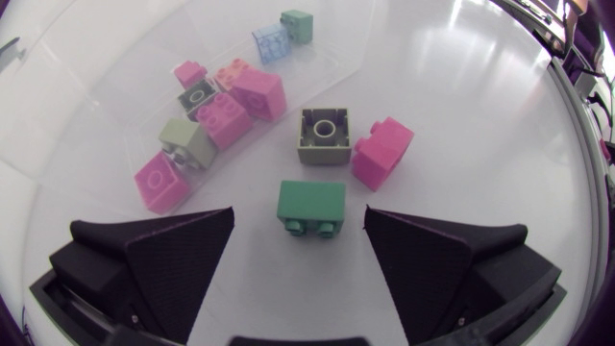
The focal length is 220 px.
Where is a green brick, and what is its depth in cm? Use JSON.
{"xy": [312, 205], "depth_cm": 9.8}
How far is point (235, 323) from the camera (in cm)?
9.8
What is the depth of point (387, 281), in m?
0.074
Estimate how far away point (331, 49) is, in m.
0.207
